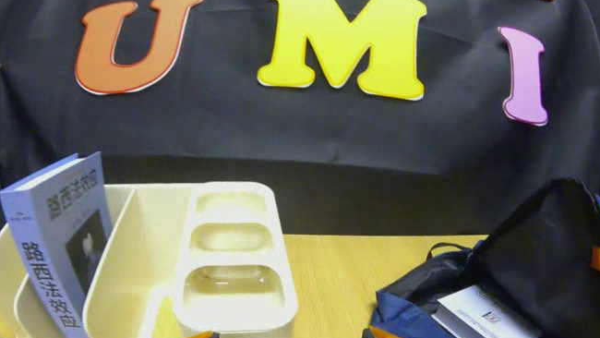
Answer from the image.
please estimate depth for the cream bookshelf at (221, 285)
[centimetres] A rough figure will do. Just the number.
22
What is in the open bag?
A white book or box
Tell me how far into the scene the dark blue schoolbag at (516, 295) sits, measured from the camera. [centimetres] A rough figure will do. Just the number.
28
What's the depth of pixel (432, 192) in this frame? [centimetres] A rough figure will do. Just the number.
61
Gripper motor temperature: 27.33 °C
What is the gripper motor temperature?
The gripper motor temperature is 27.33 °C.
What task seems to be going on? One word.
Packing
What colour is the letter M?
The letter M is yellow.
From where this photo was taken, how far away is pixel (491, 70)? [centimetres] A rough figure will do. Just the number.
53
